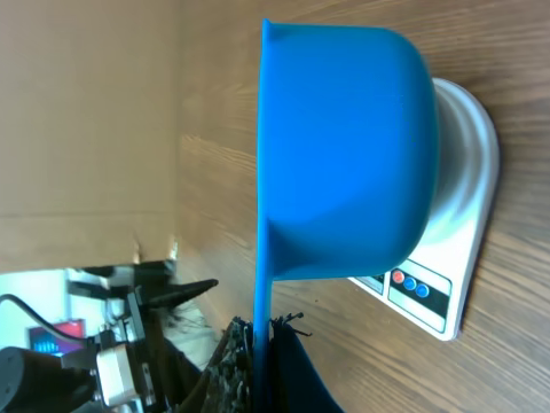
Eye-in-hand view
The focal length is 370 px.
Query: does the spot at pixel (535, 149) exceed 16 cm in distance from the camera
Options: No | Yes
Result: Yes
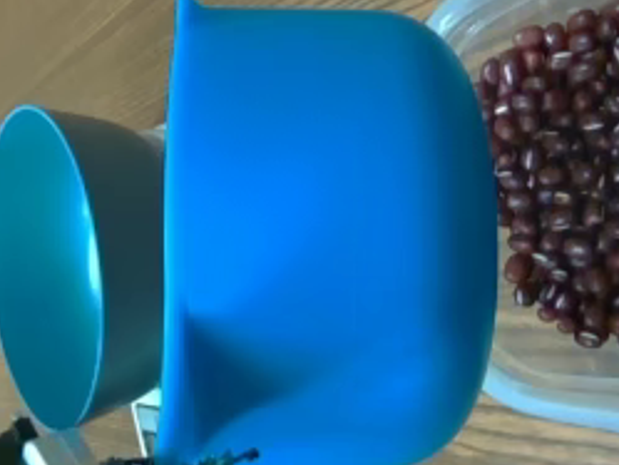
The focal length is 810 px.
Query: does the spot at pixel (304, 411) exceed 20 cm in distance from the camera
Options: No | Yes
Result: No
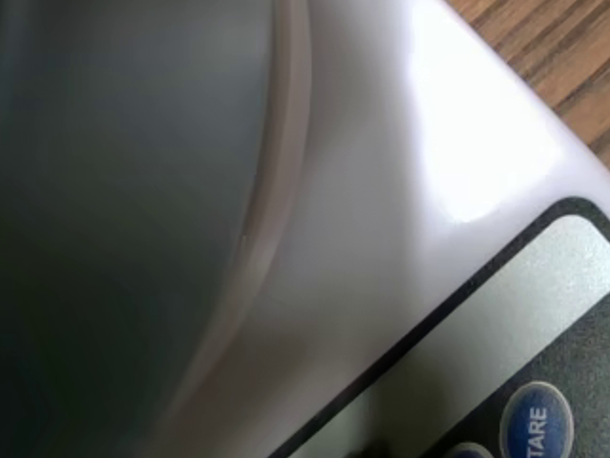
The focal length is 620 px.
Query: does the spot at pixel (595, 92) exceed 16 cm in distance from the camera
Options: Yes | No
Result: No
